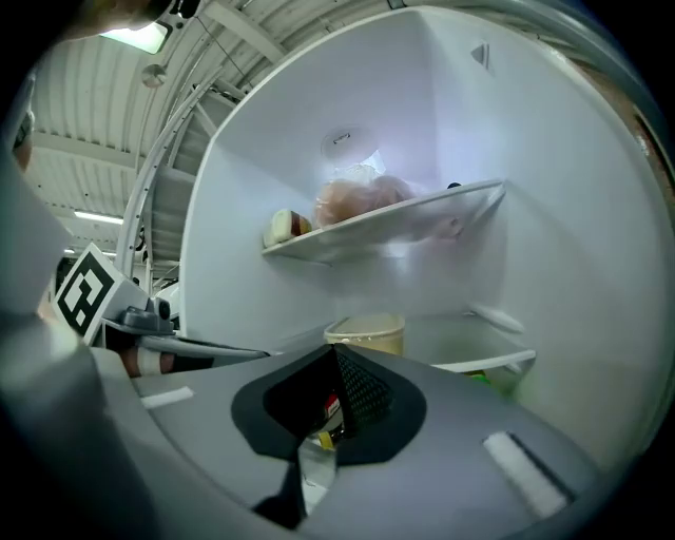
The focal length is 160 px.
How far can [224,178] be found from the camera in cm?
24.8

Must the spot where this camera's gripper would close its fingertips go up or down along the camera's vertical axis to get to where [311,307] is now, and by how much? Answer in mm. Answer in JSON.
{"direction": "down", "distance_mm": 54}

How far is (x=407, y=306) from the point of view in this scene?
0.418 metres

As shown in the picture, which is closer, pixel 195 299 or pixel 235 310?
pixel 195 299

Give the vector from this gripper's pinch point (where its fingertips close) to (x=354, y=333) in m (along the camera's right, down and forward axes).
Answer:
(0.030, 0.032, 0.089)

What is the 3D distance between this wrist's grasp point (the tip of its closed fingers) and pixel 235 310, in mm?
217

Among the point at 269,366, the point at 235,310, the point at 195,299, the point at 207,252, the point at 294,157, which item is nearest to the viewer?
the point at 269,366

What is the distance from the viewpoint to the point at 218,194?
9.42 inches

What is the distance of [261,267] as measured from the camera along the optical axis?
0.305 m

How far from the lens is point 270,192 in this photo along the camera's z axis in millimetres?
347

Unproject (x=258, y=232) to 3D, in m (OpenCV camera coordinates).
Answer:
(-0.163, -0.075, 0.311)

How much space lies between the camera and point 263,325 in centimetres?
28.5

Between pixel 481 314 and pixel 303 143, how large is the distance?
51.2 centimetres

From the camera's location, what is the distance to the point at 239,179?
0.278 metres

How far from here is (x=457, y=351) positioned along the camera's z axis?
0.295 m

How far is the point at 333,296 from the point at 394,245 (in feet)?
0.847

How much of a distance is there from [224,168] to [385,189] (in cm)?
30.8

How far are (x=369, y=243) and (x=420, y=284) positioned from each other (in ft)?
0.638

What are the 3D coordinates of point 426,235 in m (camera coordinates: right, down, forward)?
(0.209, -0.075, 0.337)

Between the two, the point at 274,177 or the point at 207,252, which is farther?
the point at 274,177

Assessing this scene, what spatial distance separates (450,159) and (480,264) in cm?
23.2

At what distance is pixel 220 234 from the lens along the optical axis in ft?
0.787

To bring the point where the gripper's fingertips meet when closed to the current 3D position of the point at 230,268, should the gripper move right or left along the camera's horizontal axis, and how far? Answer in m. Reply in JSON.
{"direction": "left", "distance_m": 0.179}

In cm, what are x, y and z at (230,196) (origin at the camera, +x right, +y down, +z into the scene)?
(-20.6, -13.8, 26.0)

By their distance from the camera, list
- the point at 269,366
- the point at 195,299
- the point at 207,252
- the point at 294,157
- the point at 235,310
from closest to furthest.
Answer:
the point at 269,366 < the point at 195,299 < the point at 207,252 < the point at 235,310 < the point at 294,157

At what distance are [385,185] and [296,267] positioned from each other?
28.0 centimetres

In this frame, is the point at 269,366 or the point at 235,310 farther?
the point at 235,310
